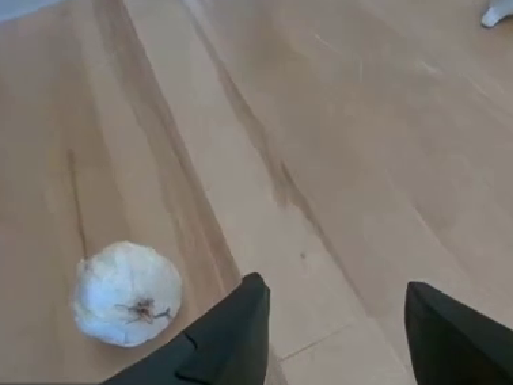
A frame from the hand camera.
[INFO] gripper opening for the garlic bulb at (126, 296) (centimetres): 4.6
